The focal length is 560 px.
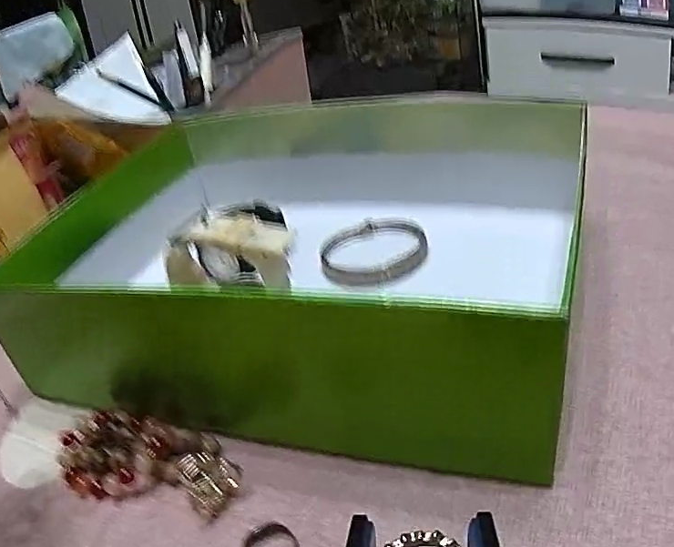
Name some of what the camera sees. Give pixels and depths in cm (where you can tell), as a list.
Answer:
- box [299,372]: 17.9 cm
- silver bangle [372,252]

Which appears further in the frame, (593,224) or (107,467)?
(593,224)

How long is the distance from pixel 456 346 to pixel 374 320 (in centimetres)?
2.4

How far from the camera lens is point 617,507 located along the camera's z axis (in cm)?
15.4

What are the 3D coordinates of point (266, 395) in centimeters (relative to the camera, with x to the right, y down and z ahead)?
(-2.5, 4.2, 19.3)

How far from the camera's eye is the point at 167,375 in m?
0.21

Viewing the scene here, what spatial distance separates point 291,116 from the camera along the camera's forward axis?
35.8 cm

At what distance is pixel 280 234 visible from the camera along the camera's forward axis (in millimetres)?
249

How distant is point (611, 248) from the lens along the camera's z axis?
28.5cm

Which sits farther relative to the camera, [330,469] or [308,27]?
[308,27]

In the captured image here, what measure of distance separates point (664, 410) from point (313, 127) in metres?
0.27

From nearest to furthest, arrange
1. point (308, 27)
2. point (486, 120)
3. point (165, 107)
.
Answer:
point (486, 120)
point (165, 107)
point (308, 27)

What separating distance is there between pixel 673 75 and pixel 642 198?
1579 millimetres

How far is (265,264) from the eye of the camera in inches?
9.64

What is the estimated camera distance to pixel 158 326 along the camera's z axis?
0.19m

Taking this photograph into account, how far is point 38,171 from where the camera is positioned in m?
0.48

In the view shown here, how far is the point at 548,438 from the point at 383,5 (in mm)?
2015

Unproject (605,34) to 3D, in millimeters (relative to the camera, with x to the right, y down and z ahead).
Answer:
(787, -796, 1507)
